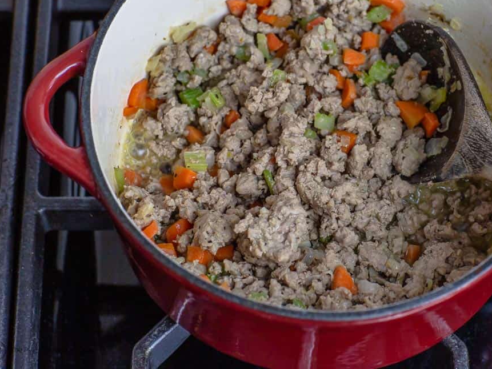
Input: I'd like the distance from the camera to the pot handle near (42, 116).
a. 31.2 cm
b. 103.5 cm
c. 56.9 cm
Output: c
